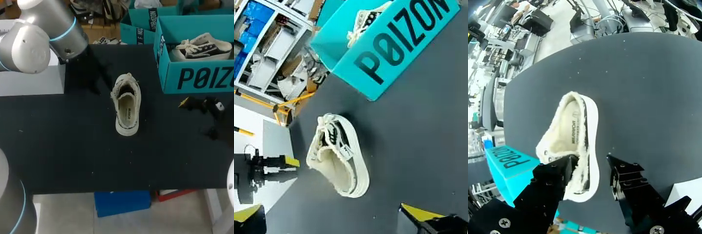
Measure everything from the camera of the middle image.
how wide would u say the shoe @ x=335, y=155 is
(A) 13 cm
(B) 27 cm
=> (A)
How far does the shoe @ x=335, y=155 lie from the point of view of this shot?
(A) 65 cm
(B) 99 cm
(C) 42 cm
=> (C)
